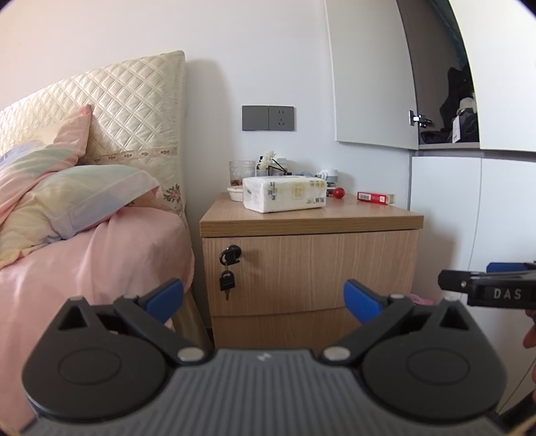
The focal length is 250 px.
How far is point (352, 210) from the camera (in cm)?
44.2
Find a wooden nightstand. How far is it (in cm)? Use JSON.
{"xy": [312, 268], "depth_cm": 40.1}
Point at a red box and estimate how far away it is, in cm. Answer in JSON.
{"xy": [375, 197], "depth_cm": 54.1}
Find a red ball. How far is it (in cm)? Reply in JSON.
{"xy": [339, 192], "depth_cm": 61.8}
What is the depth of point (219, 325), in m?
0.409
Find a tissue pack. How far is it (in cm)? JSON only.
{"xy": [285, 198], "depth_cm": 42.1}
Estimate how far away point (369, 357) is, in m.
0.055
